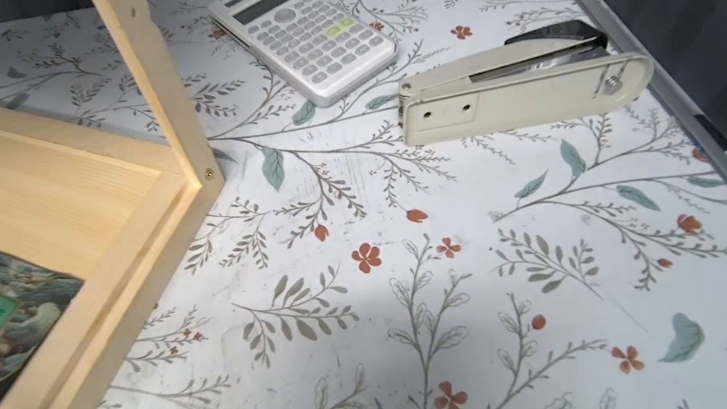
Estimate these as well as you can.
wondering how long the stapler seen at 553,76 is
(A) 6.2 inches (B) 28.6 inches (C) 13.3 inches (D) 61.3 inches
(A) 6.2 inches

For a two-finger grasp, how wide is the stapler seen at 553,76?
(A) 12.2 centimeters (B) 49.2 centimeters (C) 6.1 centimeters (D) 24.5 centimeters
(C) 6.1 centimeters

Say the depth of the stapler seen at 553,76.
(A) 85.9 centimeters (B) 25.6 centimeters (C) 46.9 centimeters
(B) 25.6 centimeters

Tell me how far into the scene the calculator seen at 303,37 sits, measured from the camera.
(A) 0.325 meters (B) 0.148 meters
(A) 0.325 meters

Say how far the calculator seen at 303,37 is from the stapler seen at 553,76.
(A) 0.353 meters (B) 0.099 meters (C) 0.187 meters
(C) 0.187 meters

